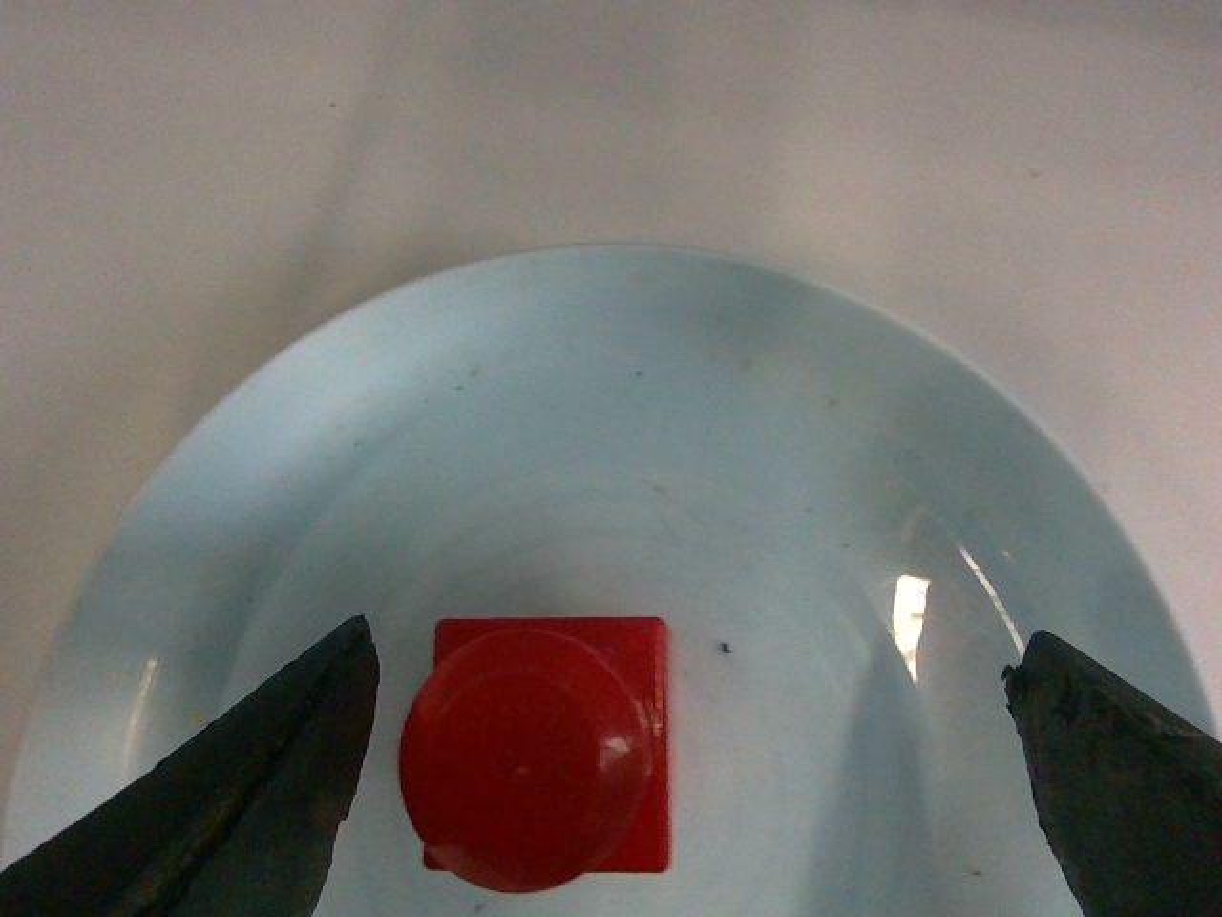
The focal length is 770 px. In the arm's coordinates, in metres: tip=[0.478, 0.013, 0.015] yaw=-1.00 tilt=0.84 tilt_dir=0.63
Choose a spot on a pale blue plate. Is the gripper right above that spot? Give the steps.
Pale blue plate: at (764, 440)
Spot straight below the gripper: (688, 665)
Gap right in the picture ≈ 0.015 m
Gap up in the picture ≈ 0.039 m
Picture right, in the arm's axes = (cos(yaw), sin(yaw)) = (cos(-1.00), sin(-1.00)) = (0.540, -0.841)
Picture up, in the arm's axes = (-sin(yaw), cos(yaw)) = (0.841, 0.540)
Move = gap right × picture right + gap up × picture up = 0.015 × (0.540, -0.841) + 0.039 × (0.841, 0.540) = (0.041, 0.008) m
Goal = tip + move = (0.478, 0.013) + (0.041, 0.008) = (0.519, 0.021) m
Length of the move = √(0.041² + 0.008²) = 0.042 m
Lined up (within 0.02 m)? 0.042 ≥ 0.02, so no
